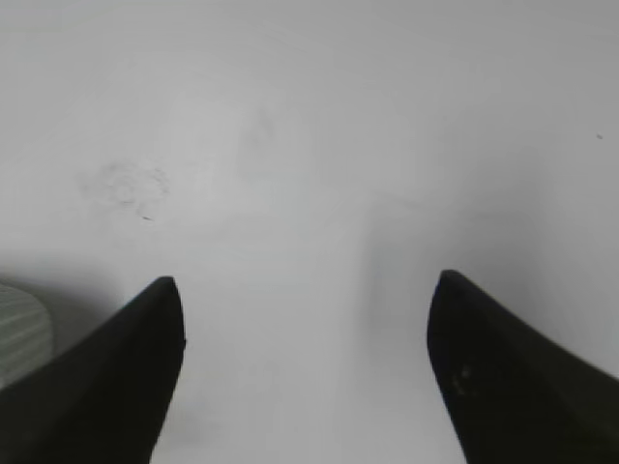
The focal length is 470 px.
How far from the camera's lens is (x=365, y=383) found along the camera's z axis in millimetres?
352

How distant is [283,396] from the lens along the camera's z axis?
0.353 metres

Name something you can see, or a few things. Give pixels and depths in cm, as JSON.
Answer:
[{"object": "basket", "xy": [19, 330], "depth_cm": 33.3}]

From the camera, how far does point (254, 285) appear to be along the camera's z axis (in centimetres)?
34.8

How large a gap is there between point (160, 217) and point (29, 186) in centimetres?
9.7

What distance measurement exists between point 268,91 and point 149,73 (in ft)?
0.282

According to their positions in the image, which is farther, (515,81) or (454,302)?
(515,81)

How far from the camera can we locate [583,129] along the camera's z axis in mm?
340

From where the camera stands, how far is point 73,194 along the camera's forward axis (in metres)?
0.347

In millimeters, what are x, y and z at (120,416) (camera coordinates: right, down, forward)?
(-34, 36, 85)

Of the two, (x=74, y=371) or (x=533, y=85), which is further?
(x=533, y=85)

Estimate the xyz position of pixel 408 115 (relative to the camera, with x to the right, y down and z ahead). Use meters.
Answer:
(0.070, -0.071, 0.341)

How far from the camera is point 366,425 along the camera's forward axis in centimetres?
35.4

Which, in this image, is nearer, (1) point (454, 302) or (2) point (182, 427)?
(1) point (454, 302)

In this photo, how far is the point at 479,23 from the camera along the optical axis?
337 millimetres

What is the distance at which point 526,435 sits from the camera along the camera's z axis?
0.242 ft

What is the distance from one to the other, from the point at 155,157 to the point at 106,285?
101 millimetres

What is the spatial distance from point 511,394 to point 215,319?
294 millimetres
